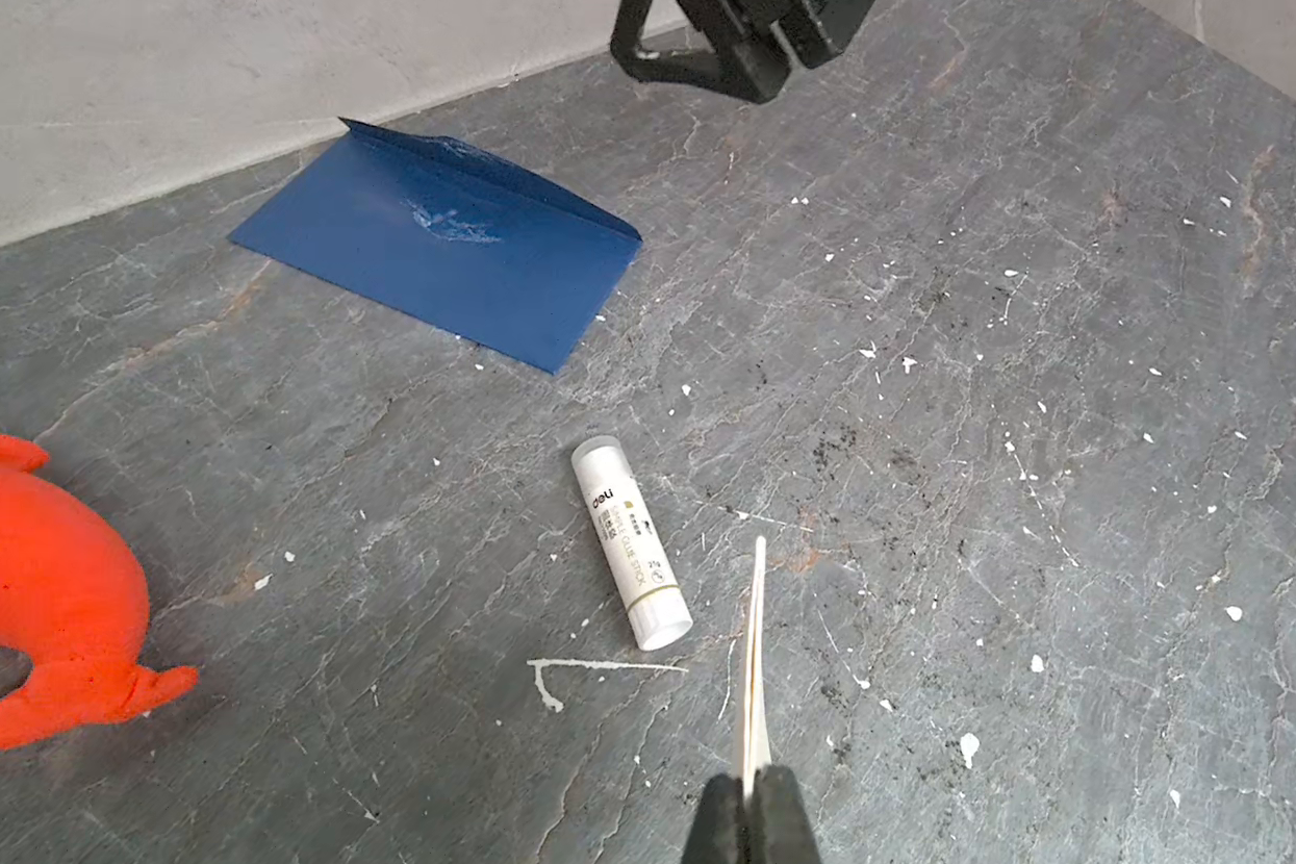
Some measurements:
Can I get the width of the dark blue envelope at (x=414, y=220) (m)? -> about 0.114 m
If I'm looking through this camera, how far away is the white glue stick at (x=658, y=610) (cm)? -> about 30.0 cm
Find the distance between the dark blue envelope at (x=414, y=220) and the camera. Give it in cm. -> about 43.5 cm
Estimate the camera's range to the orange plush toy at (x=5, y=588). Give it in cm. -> about 26.0 cm
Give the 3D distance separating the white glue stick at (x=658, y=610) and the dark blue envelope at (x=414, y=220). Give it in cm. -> about 28.9 cm
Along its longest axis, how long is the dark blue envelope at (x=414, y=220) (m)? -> about 0.217 m
